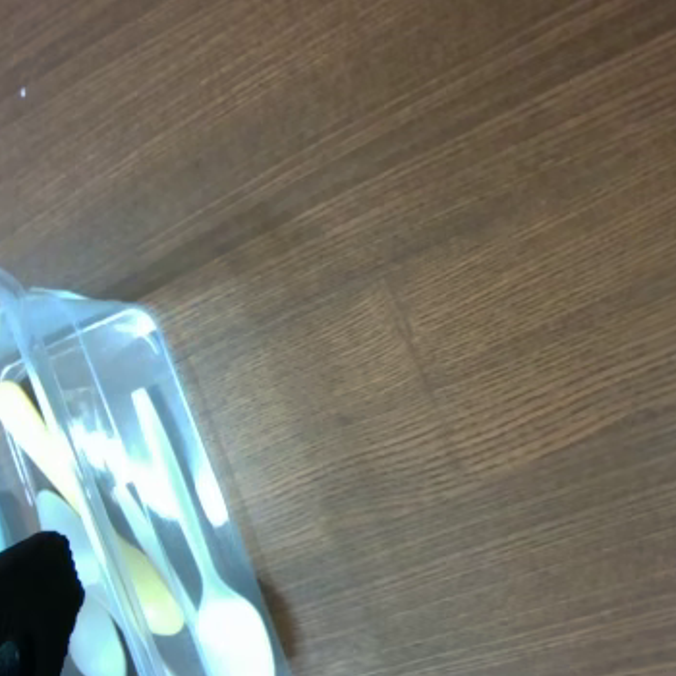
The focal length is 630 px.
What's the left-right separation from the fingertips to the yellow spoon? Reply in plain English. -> Around 8 in left.
